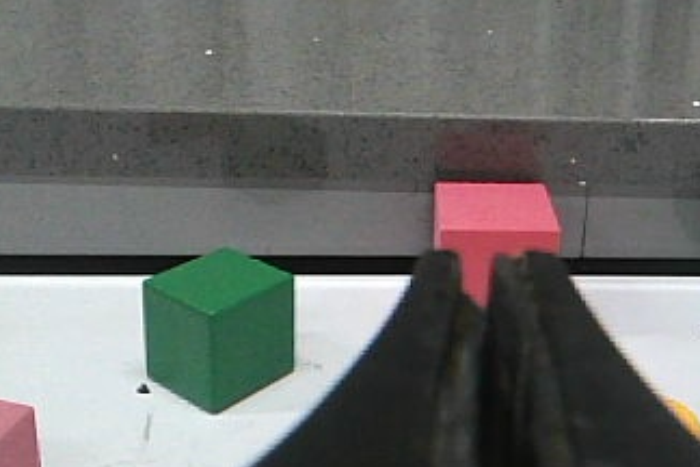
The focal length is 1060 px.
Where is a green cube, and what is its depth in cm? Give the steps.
Position in the image: (219, 312)
Edges: (218, 249), (218, 409)
Apparent size = 409 − 249 = 160 px
True size ≈ 7.3 cm
Distance from the camera = focal length × true size ÷ apparent size = 1060 × 7.3 ÷ 160 = 48.4 cm
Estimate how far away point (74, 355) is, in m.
0.501
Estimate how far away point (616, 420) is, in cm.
8.2
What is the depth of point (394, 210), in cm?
58.8
